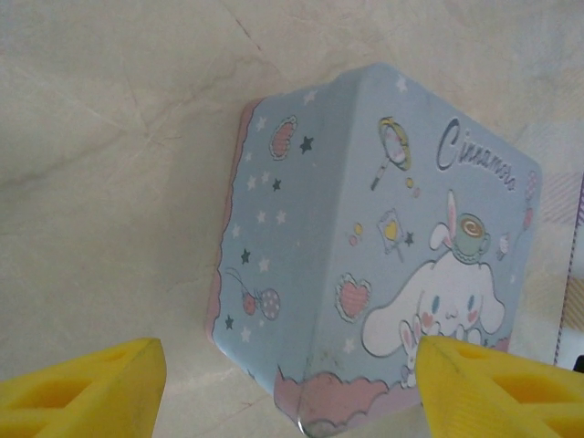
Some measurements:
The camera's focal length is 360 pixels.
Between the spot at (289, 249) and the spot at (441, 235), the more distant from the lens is the spot at (441, 235).
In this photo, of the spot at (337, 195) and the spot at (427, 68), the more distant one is the spot at (427, 68).
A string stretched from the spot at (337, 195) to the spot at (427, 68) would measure 19.7 centimeters.
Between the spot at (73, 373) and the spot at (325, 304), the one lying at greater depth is the spot at (325, 304).
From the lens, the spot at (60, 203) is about 13.0 centimeters away.
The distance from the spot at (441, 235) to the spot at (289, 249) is 6.8 centimeters.
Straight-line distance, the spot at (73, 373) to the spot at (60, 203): 8.0 centimeters.
